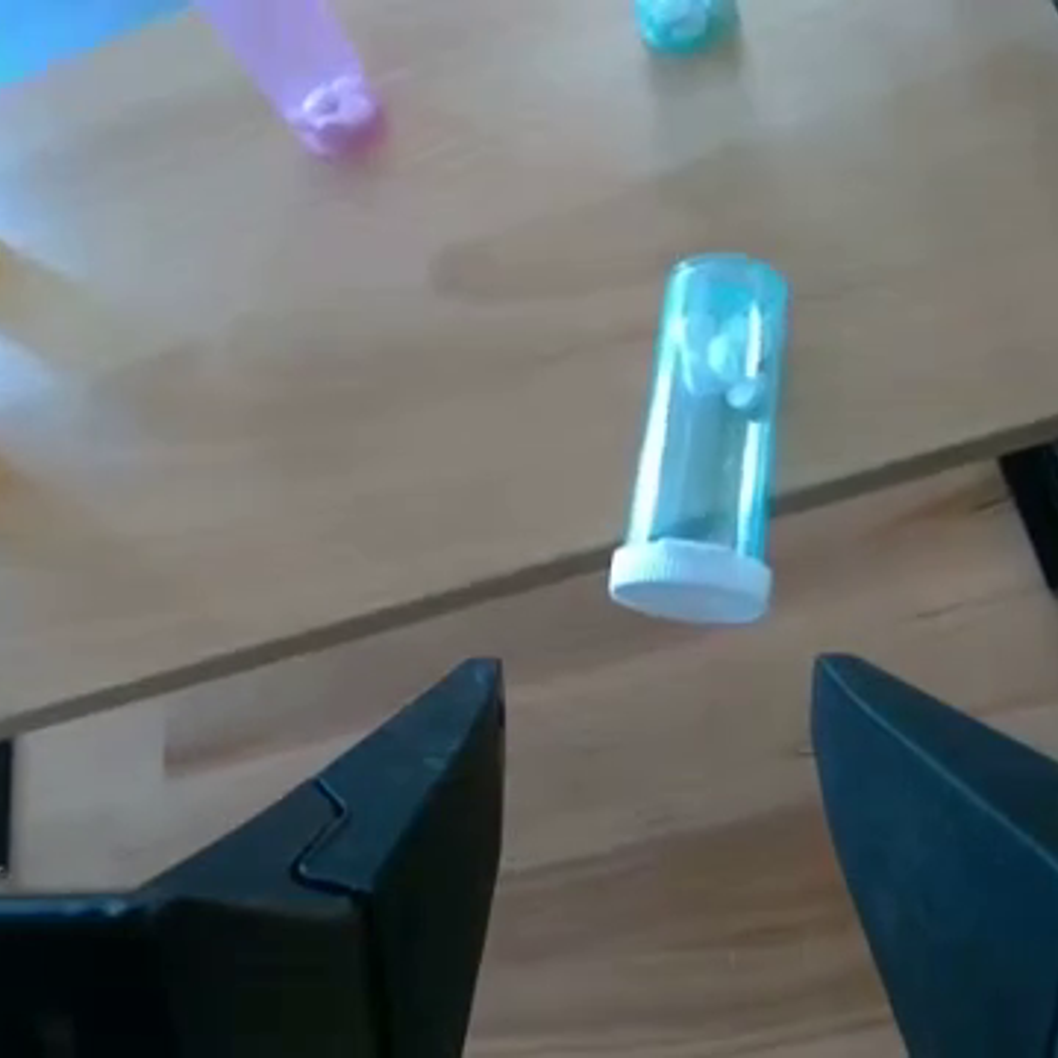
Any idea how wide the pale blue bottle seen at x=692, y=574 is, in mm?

Maybe 23 mm.

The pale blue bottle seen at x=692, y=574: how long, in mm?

67 mm.

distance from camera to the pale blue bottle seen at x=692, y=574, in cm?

Depth: 15.6 cm.

